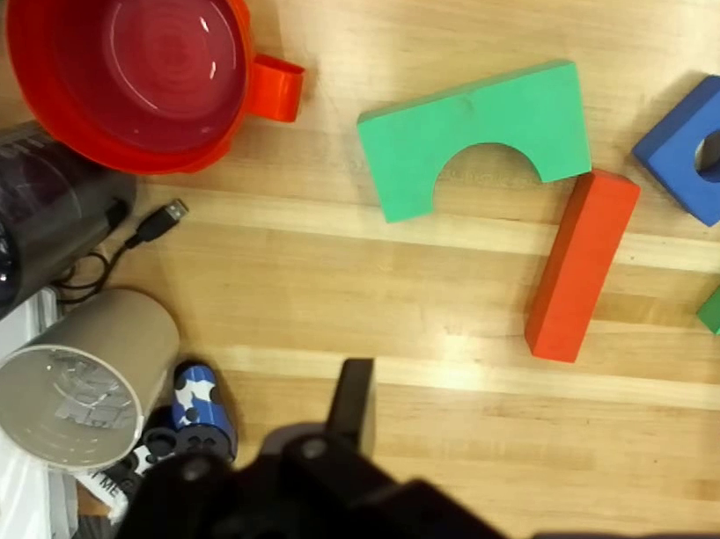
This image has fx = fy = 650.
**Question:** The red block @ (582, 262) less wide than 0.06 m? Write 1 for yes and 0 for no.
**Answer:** 1

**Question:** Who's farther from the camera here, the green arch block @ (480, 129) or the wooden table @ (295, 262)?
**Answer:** Seen from the camera, of the green arch block @ (480, 129) and the wooden table @ (295, 262) the further one is the wooden table.

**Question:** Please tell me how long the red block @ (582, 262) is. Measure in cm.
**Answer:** Based on the photo, the length of the red block @ (582, 262) is estimated at 15.1 cm.

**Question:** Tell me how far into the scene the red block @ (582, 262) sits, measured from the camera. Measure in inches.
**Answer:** Measured from the camera, the red block @ (582, 262) is 18.9 in away.

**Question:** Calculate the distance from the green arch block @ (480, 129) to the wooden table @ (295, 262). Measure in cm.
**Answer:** The Euclidean distance from the green arch block @ (480, 129) to the wooden table @ (295, 262) measures 17.8 cm.

